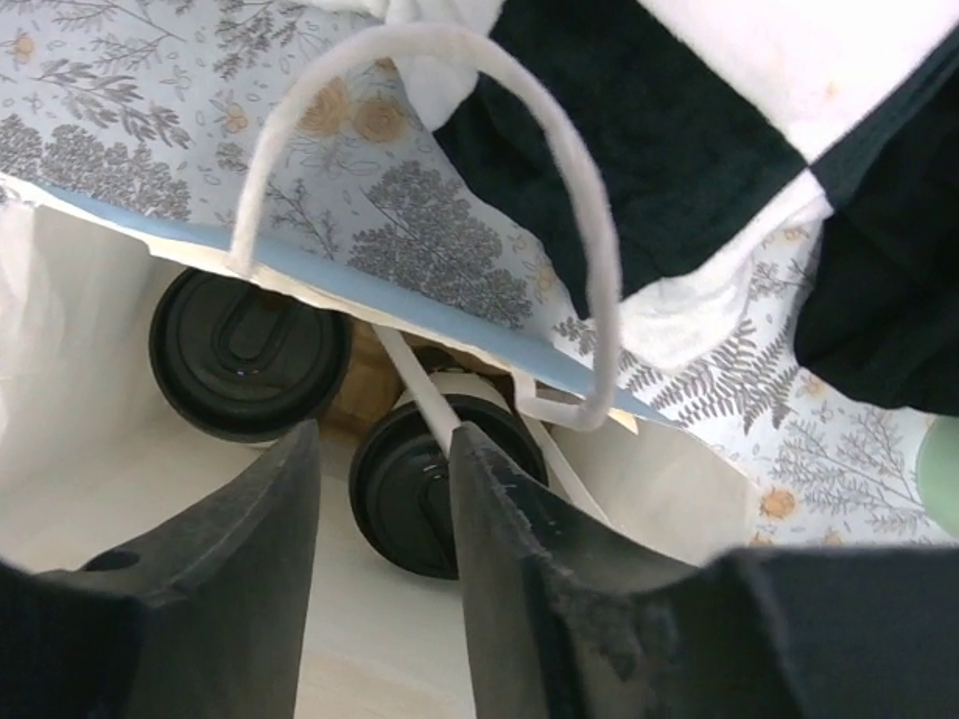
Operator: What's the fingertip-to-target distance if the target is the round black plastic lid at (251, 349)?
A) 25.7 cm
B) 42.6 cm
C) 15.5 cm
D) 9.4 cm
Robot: C
